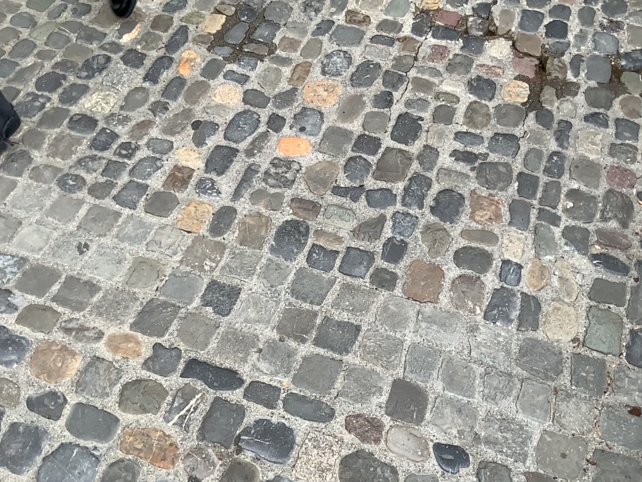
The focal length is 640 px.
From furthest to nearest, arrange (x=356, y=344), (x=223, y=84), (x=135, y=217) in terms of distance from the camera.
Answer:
(x=223, y=84) → (x=135, y=217) → (x=356, y=344)

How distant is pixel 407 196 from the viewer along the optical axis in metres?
1.80

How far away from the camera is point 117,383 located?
1477 millimetres

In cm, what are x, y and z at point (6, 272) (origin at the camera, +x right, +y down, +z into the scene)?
(-81, 8, 167)

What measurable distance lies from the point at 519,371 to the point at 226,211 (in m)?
0.87

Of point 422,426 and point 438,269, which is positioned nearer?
point 422,426

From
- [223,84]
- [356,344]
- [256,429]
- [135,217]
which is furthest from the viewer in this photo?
[223,84]

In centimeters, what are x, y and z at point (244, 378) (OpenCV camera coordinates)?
(-18, 32, 149)

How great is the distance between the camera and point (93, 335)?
61.2 inches

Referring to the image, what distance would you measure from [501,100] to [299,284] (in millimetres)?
925

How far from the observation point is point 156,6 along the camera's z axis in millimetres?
2324

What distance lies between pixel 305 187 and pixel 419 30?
82 cm

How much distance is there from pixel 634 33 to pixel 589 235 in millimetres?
947

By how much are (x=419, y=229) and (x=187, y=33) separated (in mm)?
1118

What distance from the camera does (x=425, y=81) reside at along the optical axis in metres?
2.08

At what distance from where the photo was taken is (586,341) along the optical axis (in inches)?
60.8

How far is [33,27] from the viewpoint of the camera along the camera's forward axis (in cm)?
225

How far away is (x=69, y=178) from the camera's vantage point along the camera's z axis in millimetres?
1858

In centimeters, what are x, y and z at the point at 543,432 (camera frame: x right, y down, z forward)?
(50, 43, 142)

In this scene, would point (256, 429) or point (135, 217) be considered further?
point (135, 217)

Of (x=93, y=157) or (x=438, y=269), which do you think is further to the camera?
(x=93, y=157)

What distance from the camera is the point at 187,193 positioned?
1.82 metres

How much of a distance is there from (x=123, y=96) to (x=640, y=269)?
1.60 metres
